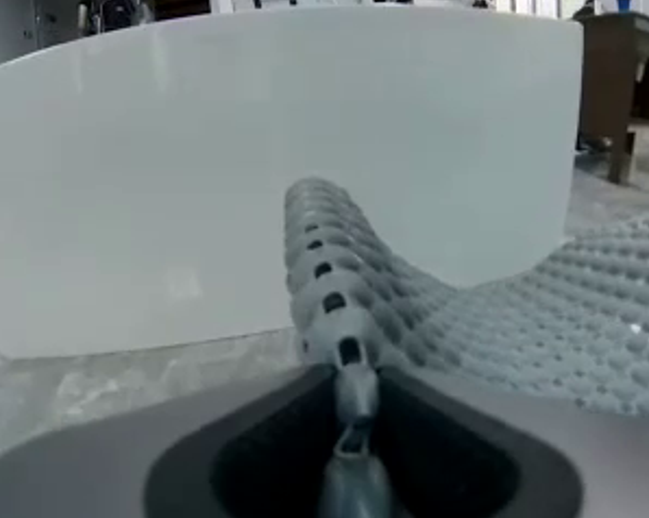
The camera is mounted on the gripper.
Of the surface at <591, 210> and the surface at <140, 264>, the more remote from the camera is the surface at <591, 210>.
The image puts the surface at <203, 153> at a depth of 46.3 centimeters.
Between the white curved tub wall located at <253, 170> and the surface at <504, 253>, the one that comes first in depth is the white curved tub wall located at <253, 170>.
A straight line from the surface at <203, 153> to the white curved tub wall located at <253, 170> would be 8.0 centimeters long.
